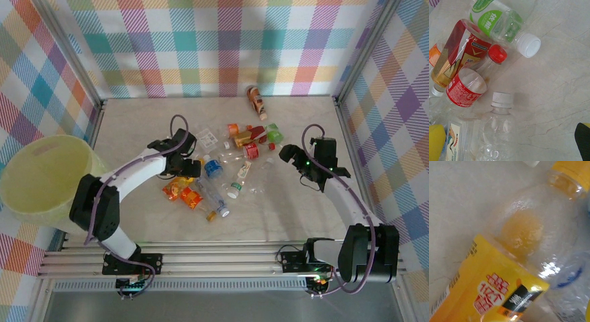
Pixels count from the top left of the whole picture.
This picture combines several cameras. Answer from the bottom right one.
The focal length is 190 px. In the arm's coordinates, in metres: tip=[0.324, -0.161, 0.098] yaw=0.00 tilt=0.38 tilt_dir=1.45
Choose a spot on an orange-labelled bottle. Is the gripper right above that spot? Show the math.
Orange-labelled bottle: pixel (489, 289)
Where the gripper would land: (495, 294)
Gap right in the image ≈ -0.003 m
Gap up in the image ≈ 0.002 m
Image right, in the arm's axes = (cos(yaw), sin(yaw)) = (cos(0.00), sin(0.00)) = (1.000, 0.000)
Image up, in the arm's axes = (-sin(yaw), cos(yaw)) = (0.000, 1.000)
Move = gap right × image right + gap up × image up = -0.003 × (1.000, 0.000) + 0.002 × (0.000, 1.000) = (-0.003, 0.002) m
New position = tip + move = (0.324, -0.161) + (-0.003, 0.002) = (0.321, -0.159) m
Distance to move = √((-0.003)² + 0.002²) = 0.004 m
Lined up (within 0.02 m)? 0.004 < 0.02, so yes
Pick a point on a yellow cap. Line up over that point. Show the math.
Yellow cap: pixel (575, 167)
Where the gripper would land: (495, 294)
Gap right in the image ≈ 0.053 m
Gap up in the image ≈ 0.078 m
Image right, in the arm's axes = (cos(yaw), sin(yaw)) = (cos(0.00), sin(0.00)) = (1.000, 0.000)
Image up, in the arm's axes = (-sin(yaw), cos(yaw)) = (0.000, 1.000)
Move = gap right × image right + gap up × image up = 0.053 × (1.000, 0.000) + 0.078 × (0.000, 1.000) = (0.053, 0.078) m
New position = tip + move = (0.324, -0.161) + (0.053, 0.078) = (0.377, -0.083) m
Distance to move = √(0.053² + 0.078²) = 0.094 m
Lined up to begin with (within 0.02 m)? 0.094 ≥ 0.02, so no
